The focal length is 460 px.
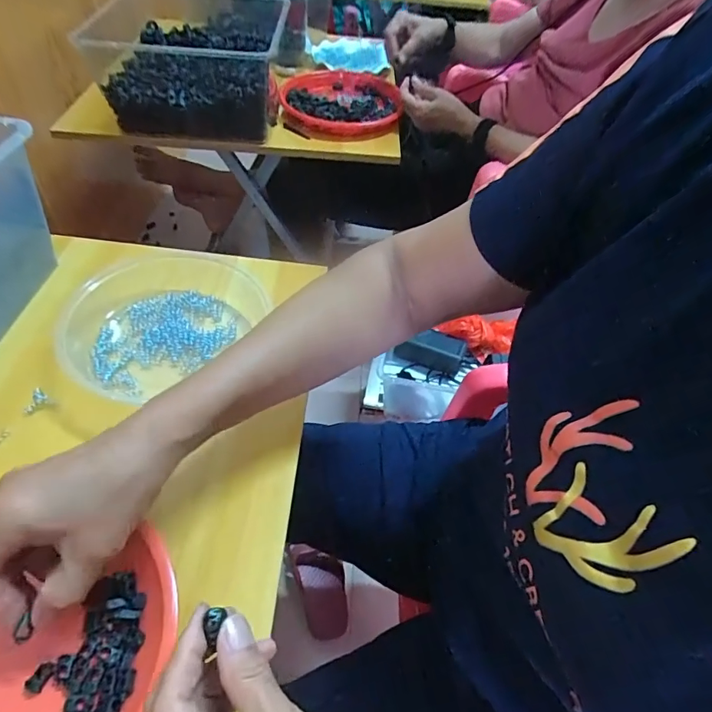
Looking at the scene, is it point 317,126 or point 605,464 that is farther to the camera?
point 317,126

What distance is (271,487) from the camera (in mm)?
388

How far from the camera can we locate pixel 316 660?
2.399 feet

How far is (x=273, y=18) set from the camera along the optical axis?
3.287 ft

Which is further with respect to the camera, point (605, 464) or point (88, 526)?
point (88, 526)

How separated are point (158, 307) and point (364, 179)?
2.179ft

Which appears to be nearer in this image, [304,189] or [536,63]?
[536,63]

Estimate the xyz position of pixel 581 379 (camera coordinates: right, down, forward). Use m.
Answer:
(0.115, 0.012, 0.235)

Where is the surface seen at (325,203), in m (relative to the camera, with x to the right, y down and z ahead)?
(-0.075, -0.379, 1.149)

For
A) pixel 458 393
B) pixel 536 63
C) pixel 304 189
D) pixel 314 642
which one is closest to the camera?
pixel 458 393

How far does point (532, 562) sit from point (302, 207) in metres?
1.04

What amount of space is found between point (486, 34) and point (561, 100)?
0.811 ft

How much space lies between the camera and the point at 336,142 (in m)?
0.79

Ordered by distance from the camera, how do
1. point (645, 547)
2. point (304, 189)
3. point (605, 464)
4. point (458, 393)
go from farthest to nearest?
point (304, 189), point (458, 393), point (605, 464), point (645, 547)

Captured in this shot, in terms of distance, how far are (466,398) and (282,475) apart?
25.5cm

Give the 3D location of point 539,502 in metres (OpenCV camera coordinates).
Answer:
(0.094, 0.075, 0.237)

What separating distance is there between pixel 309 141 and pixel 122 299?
1.547ft

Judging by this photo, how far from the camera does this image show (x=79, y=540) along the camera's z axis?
0.842 feet

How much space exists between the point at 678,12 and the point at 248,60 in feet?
2.12

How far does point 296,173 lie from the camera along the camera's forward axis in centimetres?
101.2

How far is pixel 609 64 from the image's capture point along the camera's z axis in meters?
0.72

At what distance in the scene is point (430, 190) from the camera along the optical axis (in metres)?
0.97

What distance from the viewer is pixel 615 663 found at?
0.608 feet
